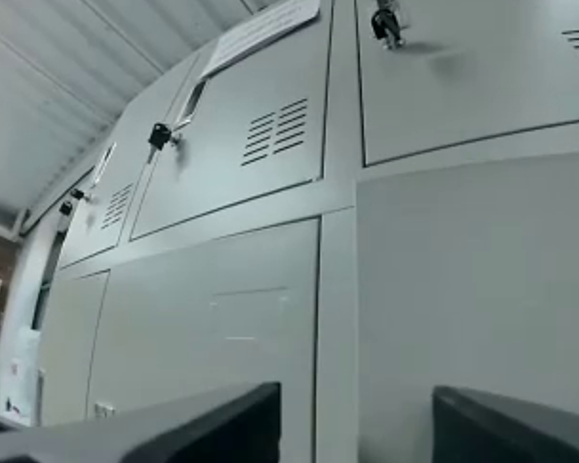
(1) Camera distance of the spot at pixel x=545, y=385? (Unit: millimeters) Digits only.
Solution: 81
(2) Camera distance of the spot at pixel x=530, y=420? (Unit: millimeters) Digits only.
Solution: 47
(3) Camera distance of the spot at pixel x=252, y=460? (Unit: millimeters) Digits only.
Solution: 72
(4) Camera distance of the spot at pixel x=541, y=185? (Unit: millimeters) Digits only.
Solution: 115
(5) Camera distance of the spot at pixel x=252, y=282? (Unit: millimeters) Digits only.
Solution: 198
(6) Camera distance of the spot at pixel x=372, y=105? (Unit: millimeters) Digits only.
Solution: 208
